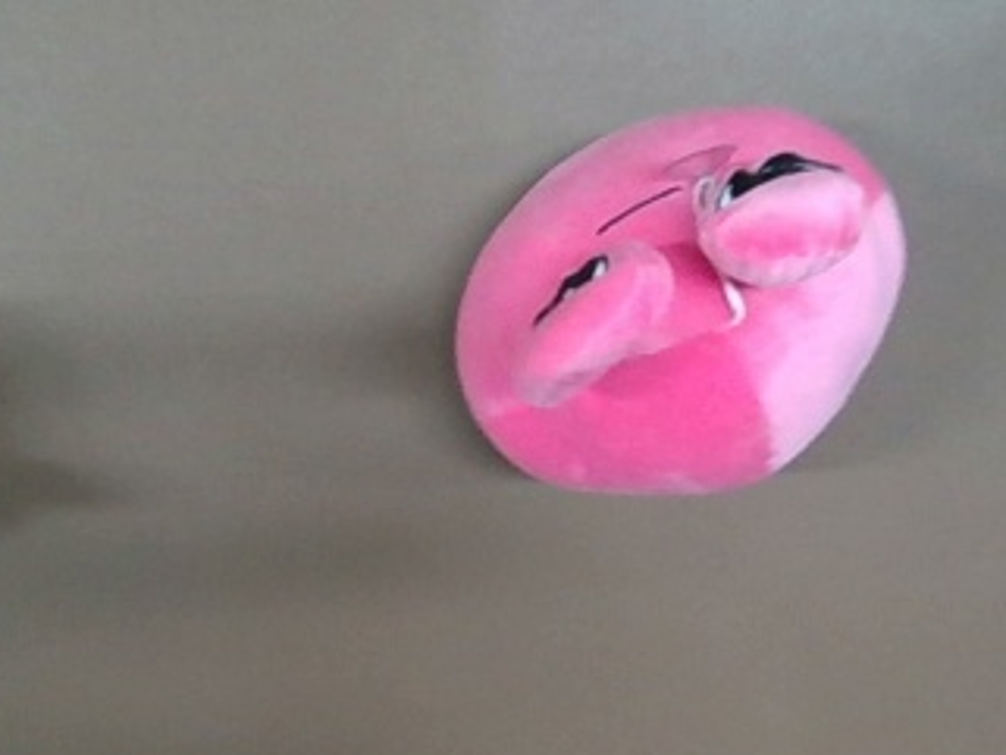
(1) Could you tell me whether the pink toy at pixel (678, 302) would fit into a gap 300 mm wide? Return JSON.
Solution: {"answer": true}
